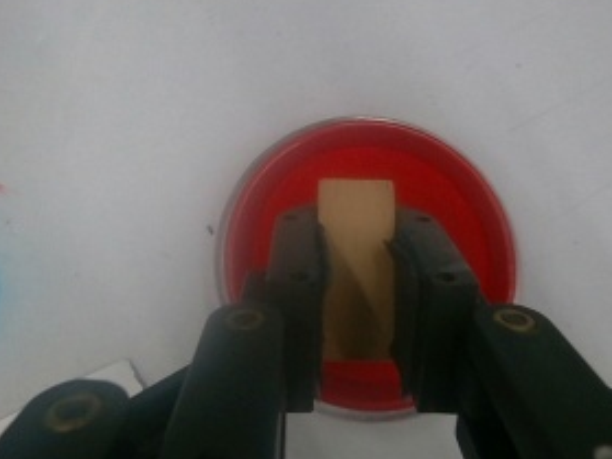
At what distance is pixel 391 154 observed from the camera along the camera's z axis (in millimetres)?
132

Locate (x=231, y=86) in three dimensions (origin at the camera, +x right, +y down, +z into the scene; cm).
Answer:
(-2.3, -4.4, 14.8)

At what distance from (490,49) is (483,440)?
0.132 meters

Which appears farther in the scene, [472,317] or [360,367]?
[360,367]

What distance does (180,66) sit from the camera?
5.83 inches

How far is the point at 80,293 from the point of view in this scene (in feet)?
0.427

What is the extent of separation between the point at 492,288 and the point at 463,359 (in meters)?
0.057

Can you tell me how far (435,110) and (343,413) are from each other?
95mm

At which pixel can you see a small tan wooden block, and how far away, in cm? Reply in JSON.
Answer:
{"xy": [354, 218], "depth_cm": 9.1}

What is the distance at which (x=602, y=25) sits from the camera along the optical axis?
0.163 meters

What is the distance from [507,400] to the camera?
0.190ft

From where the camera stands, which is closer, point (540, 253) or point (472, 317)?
point (472, 317)

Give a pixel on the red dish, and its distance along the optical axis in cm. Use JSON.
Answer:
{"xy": [470, 205], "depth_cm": 12.9}

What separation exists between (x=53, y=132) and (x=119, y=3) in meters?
0.047

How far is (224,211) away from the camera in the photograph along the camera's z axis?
0.452ft

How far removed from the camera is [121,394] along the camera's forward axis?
0.203 feet

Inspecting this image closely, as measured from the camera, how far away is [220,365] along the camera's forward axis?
0.062m

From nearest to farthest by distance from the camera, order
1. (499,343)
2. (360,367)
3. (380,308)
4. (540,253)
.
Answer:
(499,343), (380,308), (360,367), (540,253)

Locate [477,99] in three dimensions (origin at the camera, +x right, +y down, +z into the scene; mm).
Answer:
(55, -42, 152)
